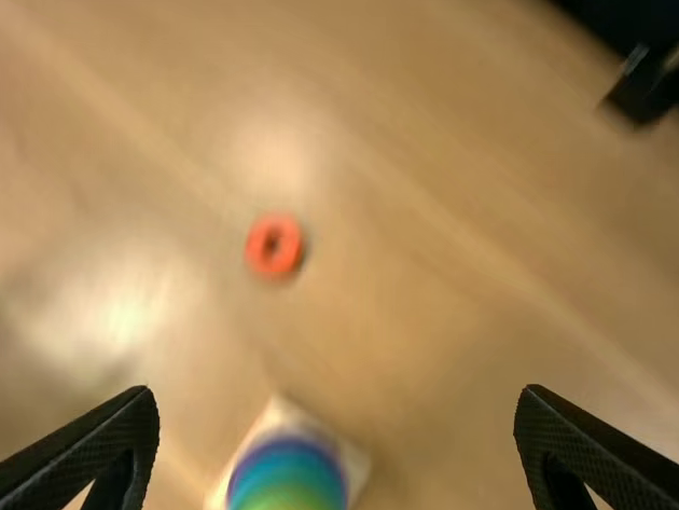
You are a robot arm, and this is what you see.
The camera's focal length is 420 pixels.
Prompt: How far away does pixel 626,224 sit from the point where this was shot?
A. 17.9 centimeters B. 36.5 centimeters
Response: B. 36.5 centimeters

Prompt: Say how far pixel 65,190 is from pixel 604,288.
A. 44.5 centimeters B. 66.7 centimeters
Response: A. 44.5 centimeters

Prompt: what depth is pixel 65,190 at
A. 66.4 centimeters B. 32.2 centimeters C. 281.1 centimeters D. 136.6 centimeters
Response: B. 32.2 centimeters

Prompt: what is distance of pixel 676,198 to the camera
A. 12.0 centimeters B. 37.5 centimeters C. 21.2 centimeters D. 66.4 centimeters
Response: B. 37.5 centimeters

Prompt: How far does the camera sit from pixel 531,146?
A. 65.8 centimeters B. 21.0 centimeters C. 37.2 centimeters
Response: C. 37.2 centimeters

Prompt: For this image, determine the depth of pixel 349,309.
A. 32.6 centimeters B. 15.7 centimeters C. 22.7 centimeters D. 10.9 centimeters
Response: A. 32.6 centimeters

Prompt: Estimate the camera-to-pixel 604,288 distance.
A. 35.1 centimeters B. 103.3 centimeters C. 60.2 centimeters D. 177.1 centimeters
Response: A. 35.1 centimeters

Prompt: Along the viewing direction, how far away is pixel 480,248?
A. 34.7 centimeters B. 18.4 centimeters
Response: A. 34.7 centimeters

